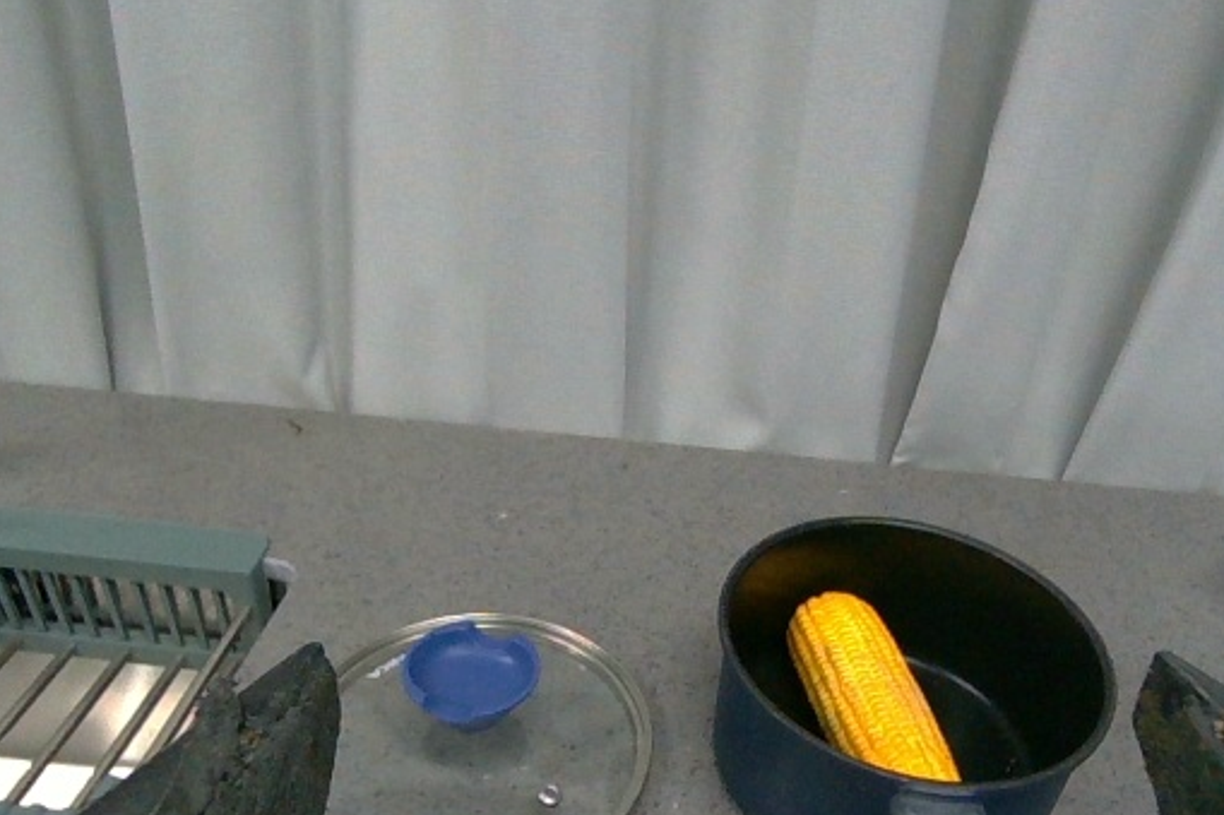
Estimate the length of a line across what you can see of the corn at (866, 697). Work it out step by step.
True size ~ 4.6 cm
Edges: (821, 720), (912, 675)
Apparent size = sqrt((912 - 821)**2 + (720 - 675)**2) = 102 px
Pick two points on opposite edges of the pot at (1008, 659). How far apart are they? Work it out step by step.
True size ~ 13.9 cm
Edges: (721, 772), (1051, 803)
Apparent size = sqrt((1051 - 721)**2 + (803 - 772)**2) = 331 px
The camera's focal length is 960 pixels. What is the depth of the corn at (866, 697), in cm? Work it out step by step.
Distance = focal length * true size / apparent size = 960 * 4.6 / 102 = 43.3 cm
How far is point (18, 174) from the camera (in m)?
0.638
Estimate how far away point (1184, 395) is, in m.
0.652
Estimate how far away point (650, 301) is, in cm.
66.6
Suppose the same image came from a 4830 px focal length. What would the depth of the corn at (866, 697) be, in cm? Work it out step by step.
Distance = focal length * true size / apparent size = 4830 * 4.6 / 102 = 217.8 cm
